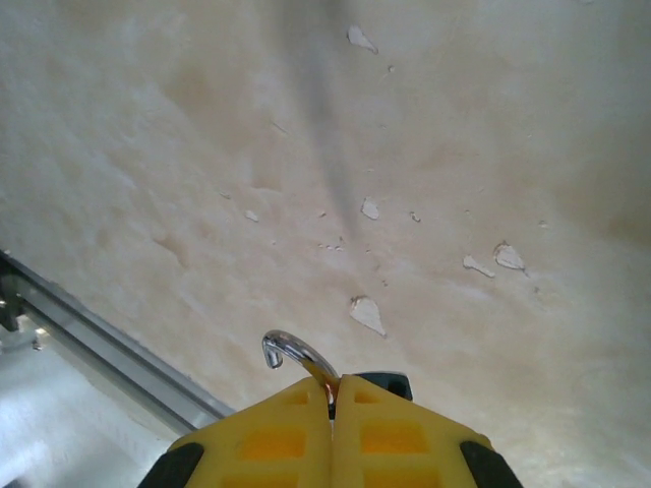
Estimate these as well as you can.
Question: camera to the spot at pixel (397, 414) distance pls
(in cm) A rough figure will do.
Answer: 7 centimeters

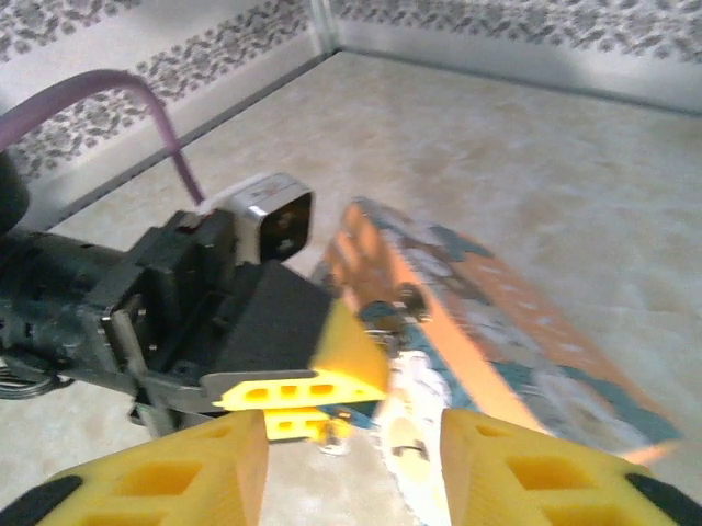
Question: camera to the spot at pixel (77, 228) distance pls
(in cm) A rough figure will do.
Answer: 55 centimeters

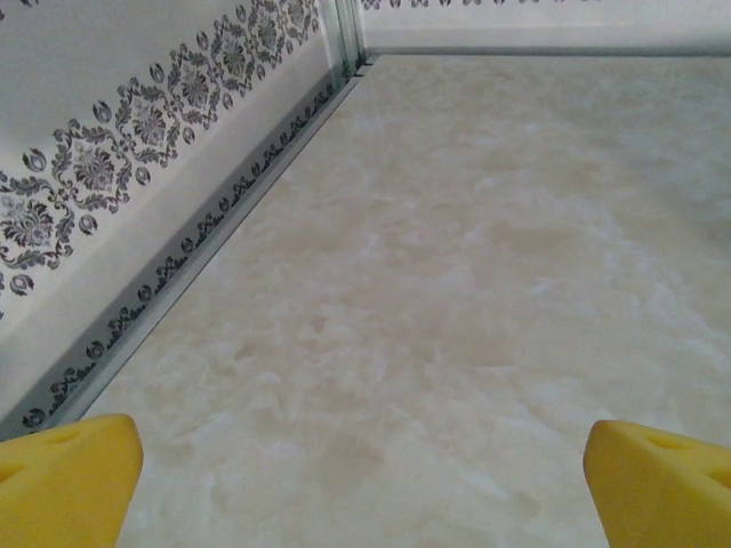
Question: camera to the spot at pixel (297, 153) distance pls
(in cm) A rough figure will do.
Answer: 44 centimeters

